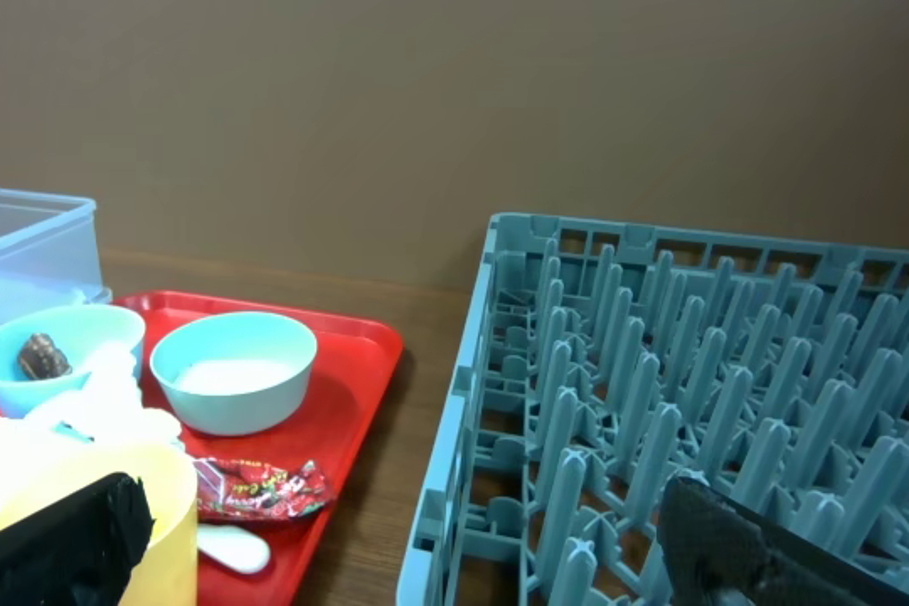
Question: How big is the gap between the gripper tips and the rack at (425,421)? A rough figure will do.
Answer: 0.33 meters.

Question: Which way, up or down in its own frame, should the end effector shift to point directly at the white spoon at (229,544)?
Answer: Down.

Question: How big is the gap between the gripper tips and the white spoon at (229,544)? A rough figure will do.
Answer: 0.24 meters.

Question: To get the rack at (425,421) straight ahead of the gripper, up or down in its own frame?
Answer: Down.

